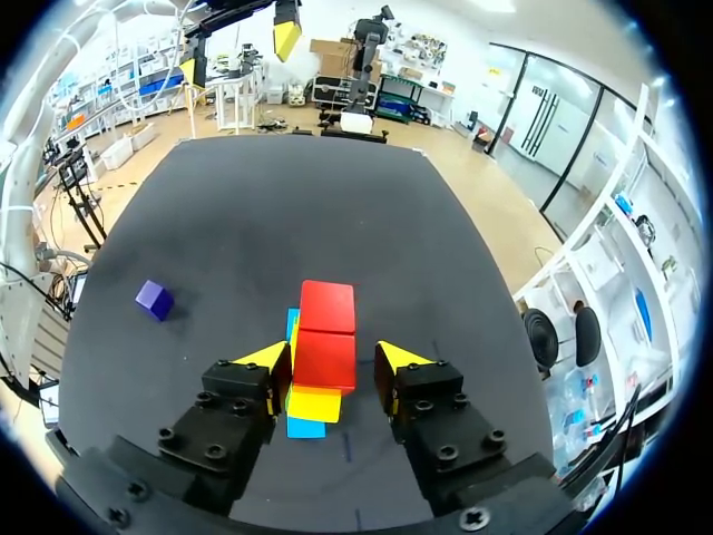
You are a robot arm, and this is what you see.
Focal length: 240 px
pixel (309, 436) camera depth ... 5.8 in
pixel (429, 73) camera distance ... 114.8 in
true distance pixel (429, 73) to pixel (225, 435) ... 182.4 in
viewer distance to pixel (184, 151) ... 17.2 in
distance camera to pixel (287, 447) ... 6.1 in
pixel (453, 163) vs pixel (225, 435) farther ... Pixel (453, 163)
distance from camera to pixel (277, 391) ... 3.2 in
